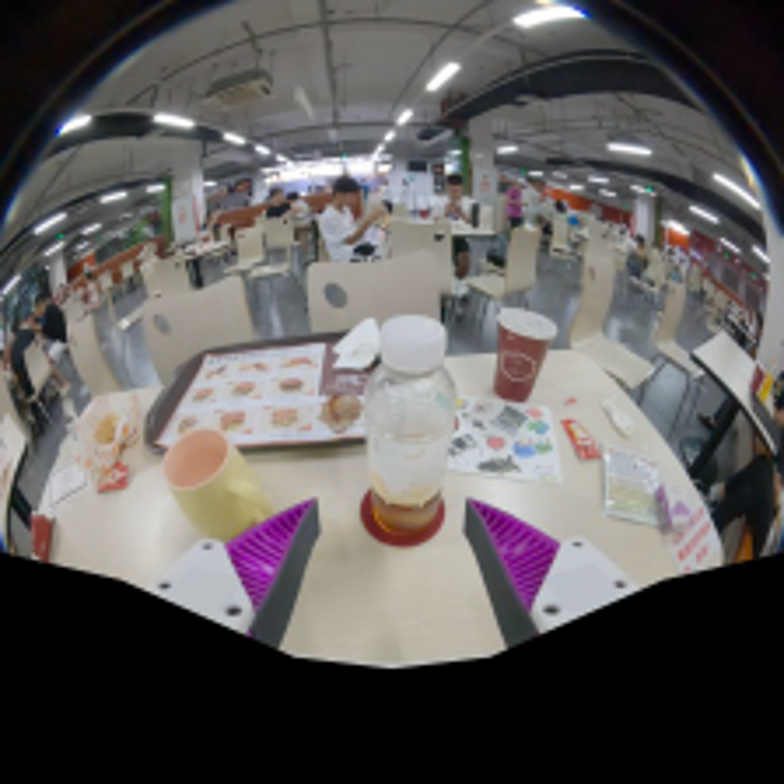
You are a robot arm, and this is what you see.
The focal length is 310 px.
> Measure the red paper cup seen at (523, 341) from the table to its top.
11.8 cm
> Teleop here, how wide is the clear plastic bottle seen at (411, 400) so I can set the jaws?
5.8 cm
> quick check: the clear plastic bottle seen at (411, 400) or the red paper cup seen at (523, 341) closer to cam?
The clear plastic bottle
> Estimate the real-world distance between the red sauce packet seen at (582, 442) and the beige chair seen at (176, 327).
94.7 cm
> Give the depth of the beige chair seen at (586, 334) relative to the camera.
128.3 cm
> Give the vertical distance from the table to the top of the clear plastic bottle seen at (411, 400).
20.7 cm
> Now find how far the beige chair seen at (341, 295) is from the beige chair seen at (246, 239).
304.0 cm
